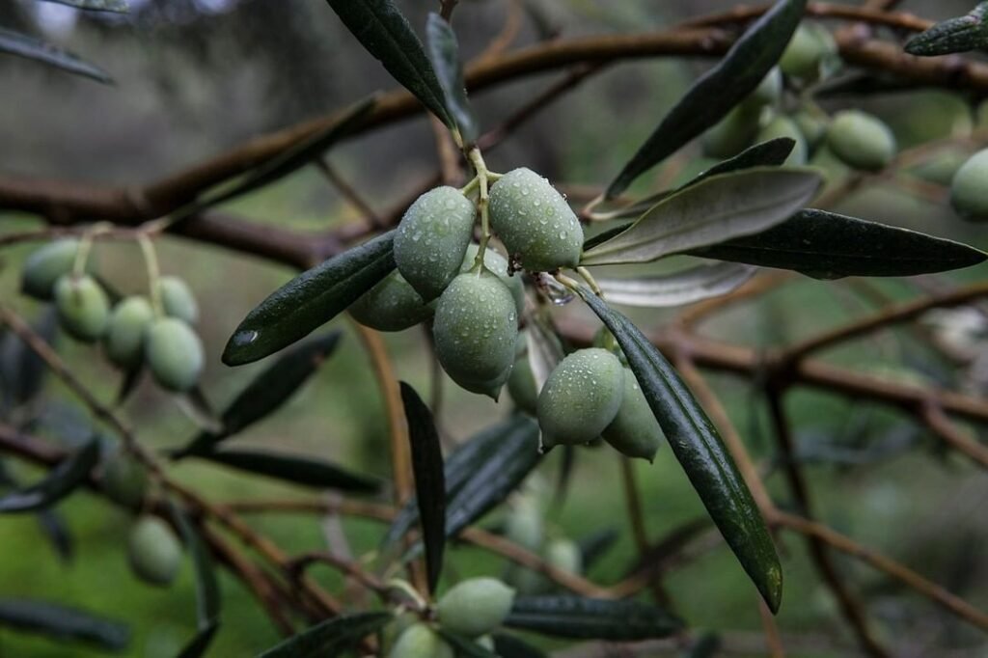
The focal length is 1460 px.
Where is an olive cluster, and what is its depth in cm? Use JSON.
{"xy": [805, 118], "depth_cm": 38.0}
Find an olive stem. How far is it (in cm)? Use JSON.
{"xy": [151, 273], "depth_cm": 40.8}
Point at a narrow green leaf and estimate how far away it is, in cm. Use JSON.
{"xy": [699, 452], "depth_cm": 26.7}
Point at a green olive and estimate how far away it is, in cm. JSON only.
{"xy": [477, 332], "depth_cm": 25.4}
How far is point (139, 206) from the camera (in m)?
0.48
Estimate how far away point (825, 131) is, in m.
0.38
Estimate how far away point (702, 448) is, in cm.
26.8
